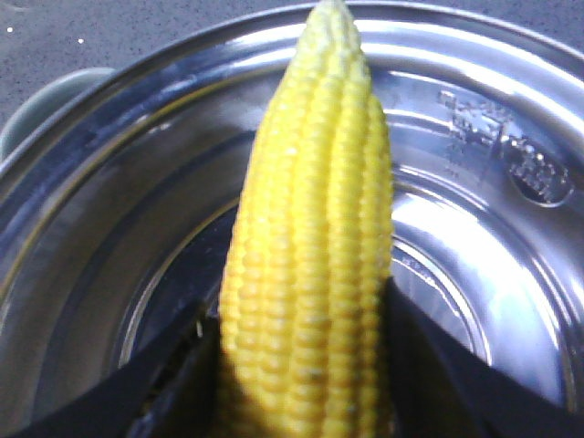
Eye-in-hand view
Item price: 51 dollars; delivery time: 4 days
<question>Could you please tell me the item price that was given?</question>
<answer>The item price is 51 dollars.</answer>
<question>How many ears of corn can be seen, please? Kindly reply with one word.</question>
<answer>One</answer>
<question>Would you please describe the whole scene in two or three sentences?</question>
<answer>A bright yellow corn cob stands in the centre of the view, with blurry dark gripper fingers around its lower part. Behind it is a shiny silver metal dish with a round rim, resting on a dark grey speckled surface. Part of a pale rounded object is visible behind the dish on the left.</answer>
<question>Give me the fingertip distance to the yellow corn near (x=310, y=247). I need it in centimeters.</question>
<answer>About 2.8 centimeters.</answer>
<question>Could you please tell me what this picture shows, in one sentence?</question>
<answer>A yellow ear of corn is held upright by dark gripper fingers above a shiny, round metal dish.</answer>
